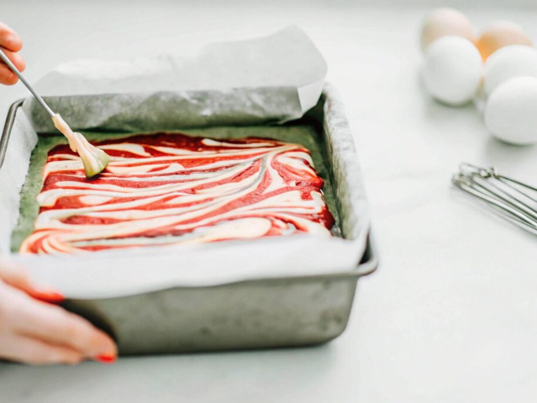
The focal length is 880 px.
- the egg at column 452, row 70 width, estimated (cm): 4.6
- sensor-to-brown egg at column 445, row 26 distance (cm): 72.6
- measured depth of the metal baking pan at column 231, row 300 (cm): 45.1
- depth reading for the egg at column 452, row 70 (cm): 67.8
